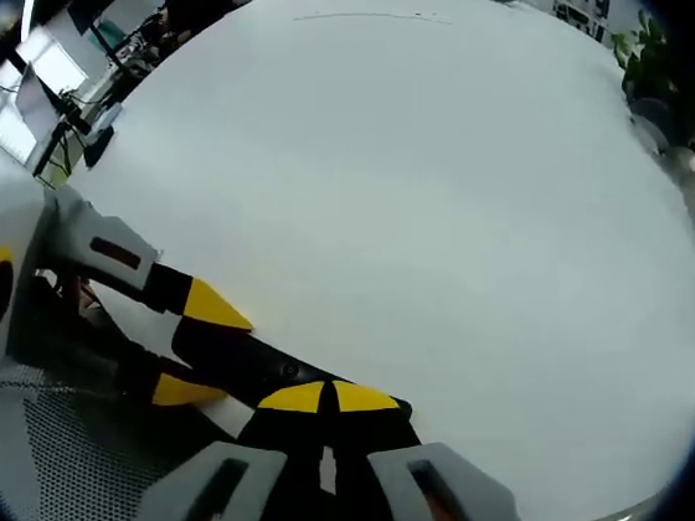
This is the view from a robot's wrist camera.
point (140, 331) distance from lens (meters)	0.159
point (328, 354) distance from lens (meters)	0.139
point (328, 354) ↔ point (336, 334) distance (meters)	0.012
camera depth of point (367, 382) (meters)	0.130
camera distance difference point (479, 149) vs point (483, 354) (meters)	0.046
